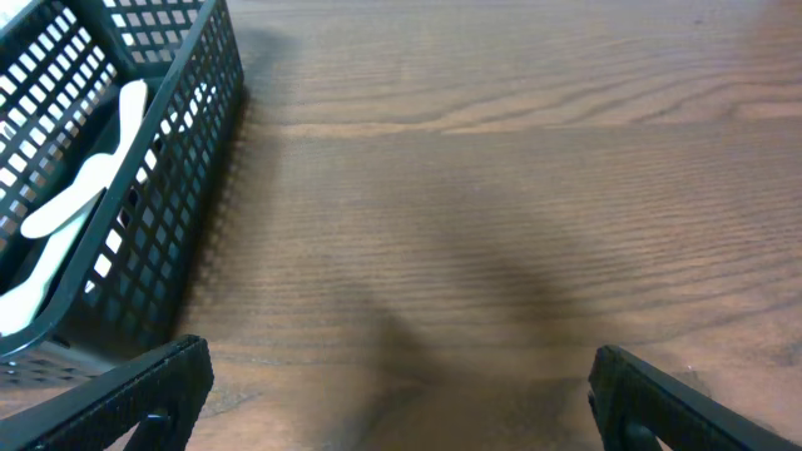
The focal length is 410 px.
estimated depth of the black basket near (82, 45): 309 millimeters
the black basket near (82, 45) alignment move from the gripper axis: 244 millimeters to the left, 67 millimeters up
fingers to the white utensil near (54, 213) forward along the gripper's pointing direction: 162 millimeters
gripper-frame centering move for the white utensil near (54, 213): 219 millimeters to the left, 29 millimeters down
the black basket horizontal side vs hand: left
